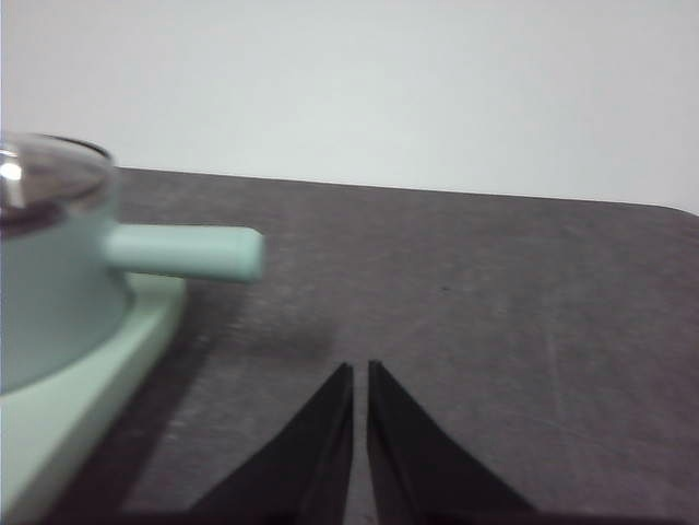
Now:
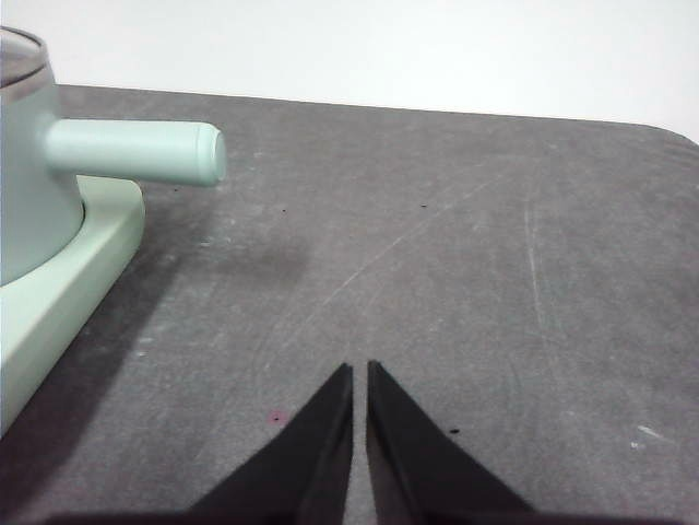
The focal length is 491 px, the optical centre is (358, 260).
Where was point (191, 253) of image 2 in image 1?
[223, 334]
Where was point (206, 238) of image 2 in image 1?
[238, 320]
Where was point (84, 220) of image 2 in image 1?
[131, 309]
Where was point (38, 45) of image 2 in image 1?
[104, 156]
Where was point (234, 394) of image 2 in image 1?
hidden
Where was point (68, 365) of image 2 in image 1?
[107, 446]
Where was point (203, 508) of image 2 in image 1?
on the gripper
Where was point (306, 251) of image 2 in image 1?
[331, 333]
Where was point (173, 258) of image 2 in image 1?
[206, 339]
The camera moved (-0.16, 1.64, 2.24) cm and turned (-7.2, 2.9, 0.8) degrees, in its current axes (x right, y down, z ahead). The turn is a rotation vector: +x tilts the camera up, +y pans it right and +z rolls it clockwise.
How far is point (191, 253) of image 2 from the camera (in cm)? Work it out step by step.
Same point in image 1: (223, 334)
Lens distortion: small
With the camera's turn undone = (223, 334) rotated by (7.2, -2.9, -0.8) degrees = (198, 274)
Parallax in y = 274 - 253 = 21 px
Pixels from centre = 274 - 260 = 14 px
Depth = (focal length · move down - pixels from centre · move ahead) / parallax = (491 · 1.64 - 14 · 2.24) / 21 = (805.24 - 31.36) / 21 = 773.88 / 21 = 36.9 cm
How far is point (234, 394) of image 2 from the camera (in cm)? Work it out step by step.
Same point in image 1: hidden, so can't triangulate
Depth by eye ≈ 25.7 cm
